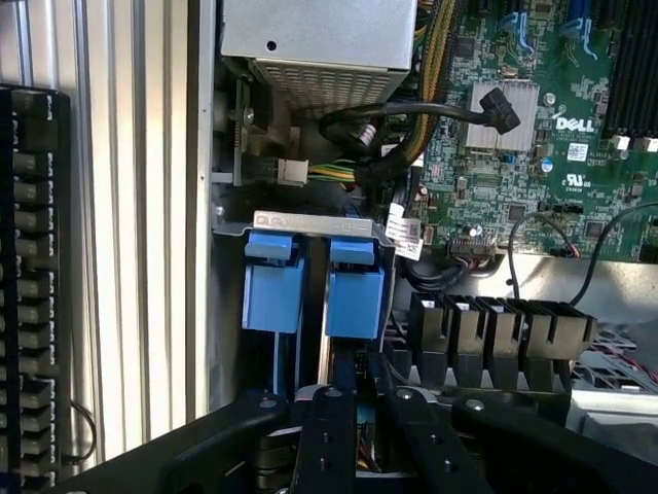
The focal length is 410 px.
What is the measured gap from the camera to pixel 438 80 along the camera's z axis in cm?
19.8

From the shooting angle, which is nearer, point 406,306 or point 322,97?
point 322,97

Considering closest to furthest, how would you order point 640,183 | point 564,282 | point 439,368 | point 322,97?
point 322,97 < point 439,368 < point 640,183 < point 564,282

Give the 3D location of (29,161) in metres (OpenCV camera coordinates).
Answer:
(-0.201, -0.061, 0.269)

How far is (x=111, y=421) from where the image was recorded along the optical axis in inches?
13.94

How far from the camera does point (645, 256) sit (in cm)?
29.5

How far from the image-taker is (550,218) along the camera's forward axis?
0.291 meters

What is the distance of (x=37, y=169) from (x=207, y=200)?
0.687 ft

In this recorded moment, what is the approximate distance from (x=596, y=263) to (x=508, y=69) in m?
0.163

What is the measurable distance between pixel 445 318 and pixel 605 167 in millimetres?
172

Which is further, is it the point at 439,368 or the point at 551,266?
the point at 551,266

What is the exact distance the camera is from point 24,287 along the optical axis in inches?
11.27

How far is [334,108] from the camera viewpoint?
0.727 ft

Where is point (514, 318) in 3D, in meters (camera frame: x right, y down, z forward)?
(0.106, 0.038, 0.229)

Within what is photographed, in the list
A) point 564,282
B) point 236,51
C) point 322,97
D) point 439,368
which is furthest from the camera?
point 564,282

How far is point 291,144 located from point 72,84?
0.573ft

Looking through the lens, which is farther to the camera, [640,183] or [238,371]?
[640,183]

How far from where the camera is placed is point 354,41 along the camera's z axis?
0.131 meters

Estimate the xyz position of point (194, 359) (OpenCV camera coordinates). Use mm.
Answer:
(-50, 40, 149)

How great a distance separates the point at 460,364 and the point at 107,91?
30.7 cm

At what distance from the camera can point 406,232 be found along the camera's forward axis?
0.230 meters

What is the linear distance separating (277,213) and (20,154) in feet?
0.748

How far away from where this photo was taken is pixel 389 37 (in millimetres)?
131
